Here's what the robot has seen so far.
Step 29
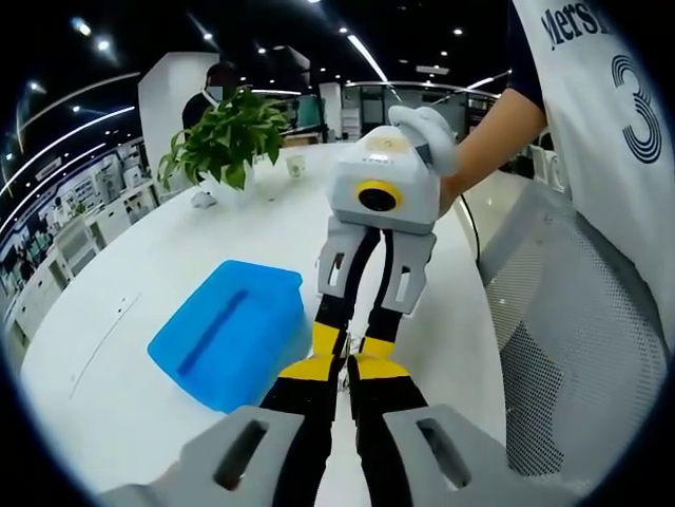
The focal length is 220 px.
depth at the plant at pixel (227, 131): 414 mm
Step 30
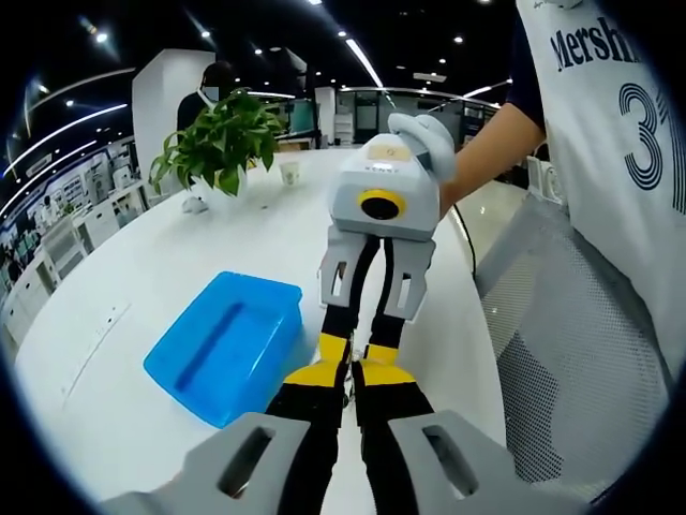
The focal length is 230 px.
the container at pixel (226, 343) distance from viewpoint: 232 mm
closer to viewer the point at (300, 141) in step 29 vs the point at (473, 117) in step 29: The point at (300, 141) in step 29
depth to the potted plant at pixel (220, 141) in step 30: 399 mm
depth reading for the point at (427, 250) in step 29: 158 mm
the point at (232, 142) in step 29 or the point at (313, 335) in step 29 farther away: The point at (232, 142) in step 29
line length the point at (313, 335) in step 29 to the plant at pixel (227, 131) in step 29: 500 mm
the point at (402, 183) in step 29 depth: 114 mm
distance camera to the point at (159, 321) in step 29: 248 mm
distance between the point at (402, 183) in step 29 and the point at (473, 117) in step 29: 6573 mm
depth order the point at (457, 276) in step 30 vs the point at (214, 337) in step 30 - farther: The point at (457, 276) in step 30
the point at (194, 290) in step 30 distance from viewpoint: 313 mm
